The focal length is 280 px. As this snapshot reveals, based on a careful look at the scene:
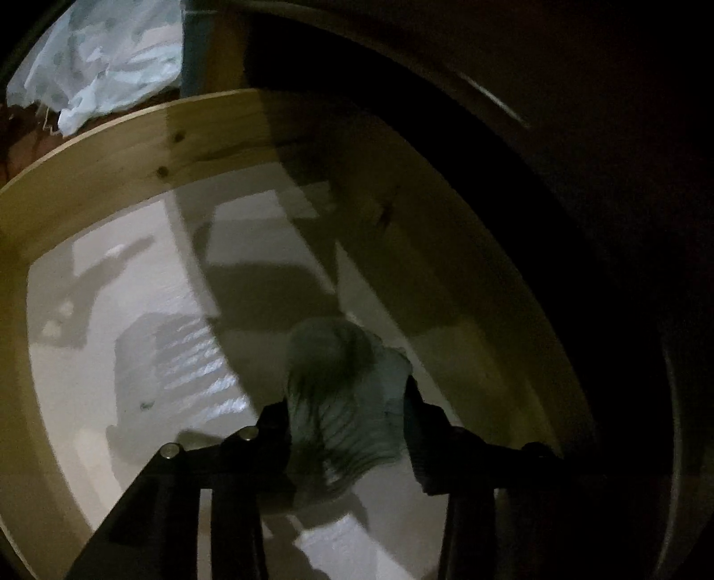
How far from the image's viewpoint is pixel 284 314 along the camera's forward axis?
12.5cm

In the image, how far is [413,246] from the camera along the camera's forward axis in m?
0.18

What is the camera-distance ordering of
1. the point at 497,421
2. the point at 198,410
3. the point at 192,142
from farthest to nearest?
the point at 497,421
the point at 192,142
the point at 198,410

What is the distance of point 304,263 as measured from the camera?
0.14 meters

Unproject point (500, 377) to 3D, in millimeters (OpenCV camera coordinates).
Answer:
(103, 49, 167)

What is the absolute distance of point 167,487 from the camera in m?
0.05

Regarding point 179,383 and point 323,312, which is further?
point 323,312

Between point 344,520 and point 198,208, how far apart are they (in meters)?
0.17

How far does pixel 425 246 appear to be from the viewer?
17.6cm

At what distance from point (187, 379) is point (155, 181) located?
11.9cm

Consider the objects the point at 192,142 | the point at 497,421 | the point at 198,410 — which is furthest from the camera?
the point at 497,421

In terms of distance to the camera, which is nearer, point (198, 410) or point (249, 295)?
point (198, 410)

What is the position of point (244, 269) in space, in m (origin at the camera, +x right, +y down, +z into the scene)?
(-0.053, -0.018, 0.126)

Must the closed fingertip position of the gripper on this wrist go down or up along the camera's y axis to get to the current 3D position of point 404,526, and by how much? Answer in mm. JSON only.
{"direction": "down", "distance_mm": 70}

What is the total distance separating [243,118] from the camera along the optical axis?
129 mm

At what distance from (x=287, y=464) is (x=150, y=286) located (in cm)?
9.9

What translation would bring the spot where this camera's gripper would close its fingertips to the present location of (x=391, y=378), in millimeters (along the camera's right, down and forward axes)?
(15, -7, -20)

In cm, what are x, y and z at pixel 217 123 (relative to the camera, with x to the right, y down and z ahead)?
(-8.0, -10.9, 12.1)

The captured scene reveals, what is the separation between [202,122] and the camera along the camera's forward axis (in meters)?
0.11

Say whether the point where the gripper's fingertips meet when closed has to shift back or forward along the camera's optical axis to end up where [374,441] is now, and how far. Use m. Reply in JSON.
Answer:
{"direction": "back", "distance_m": 0.035}

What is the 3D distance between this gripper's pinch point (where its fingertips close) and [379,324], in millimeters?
34

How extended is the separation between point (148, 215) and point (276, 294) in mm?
89

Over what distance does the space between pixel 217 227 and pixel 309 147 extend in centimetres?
10.1

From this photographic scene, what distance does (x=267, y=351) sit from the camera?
0.377ft

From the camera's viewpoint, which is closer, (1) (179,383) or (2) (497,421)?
(1) (179,383)

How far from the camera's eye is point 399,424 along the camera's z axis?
102 mm
